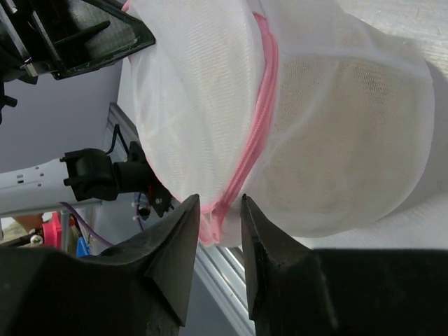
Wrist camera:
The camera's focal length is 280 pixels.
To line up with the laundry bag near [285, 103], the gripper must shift right.
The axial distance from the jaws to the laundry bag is 3.4 cm.
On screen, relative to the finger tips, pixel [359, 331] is lower.
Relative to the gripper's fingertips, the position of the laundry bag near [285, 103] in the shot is higher.
